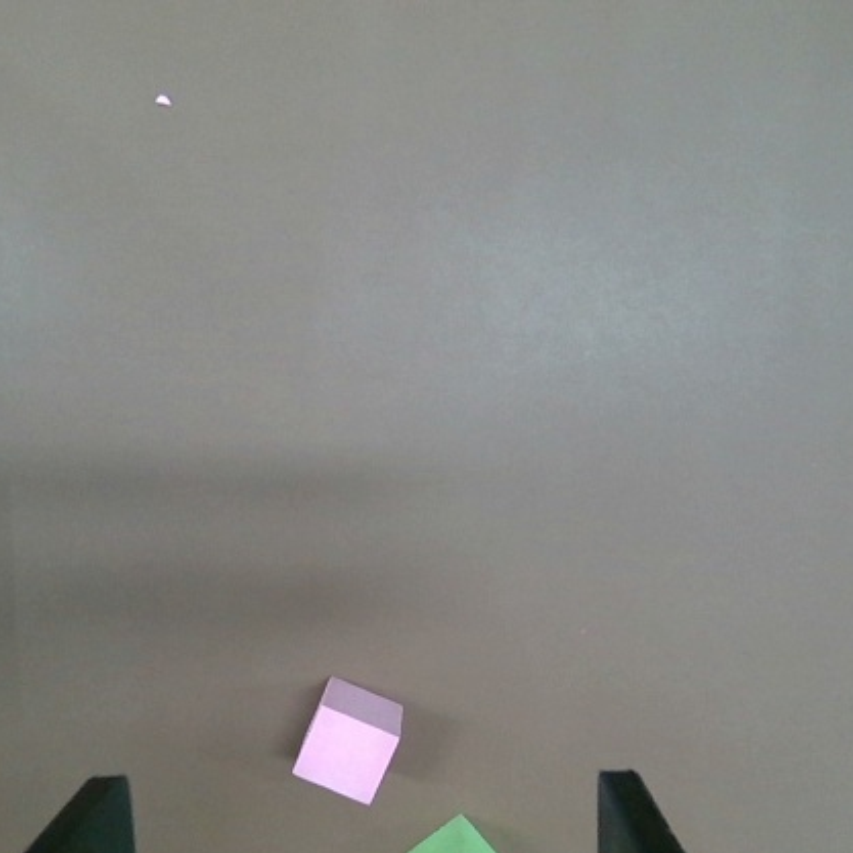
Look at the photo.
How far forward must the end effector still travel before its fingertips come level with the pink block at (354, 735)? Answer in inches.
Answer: about 15.8 in
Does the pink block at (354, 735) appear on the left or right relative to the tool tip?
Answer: left
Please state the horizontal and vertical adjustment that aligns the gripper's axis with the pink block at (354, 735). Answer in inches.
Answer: left by 1.3 in, down by 6.5 in
